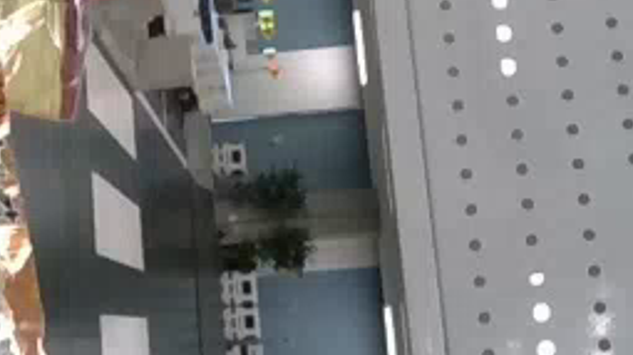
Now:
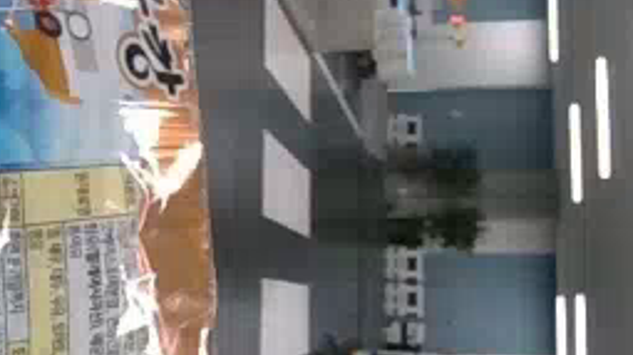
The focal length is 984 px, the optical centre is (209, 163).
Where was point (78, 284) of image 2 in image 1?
out of view
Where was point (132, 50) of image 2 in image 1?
out of view
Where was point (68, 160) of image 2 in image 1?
out of view
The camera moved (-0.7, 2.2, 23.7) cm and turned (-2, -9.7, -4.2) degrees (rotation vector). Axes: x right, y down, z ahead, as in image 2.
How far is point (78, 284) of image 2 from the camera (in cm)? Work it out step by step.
Same point in image 1: out of view, so can't triangulate
Depth by eye ≈ 18.9 cm
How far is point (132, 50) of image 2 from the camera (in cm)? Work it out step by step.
Same point in image 1: out of view, so can't triangulate
Depth by eye ≈ 20.2 cm
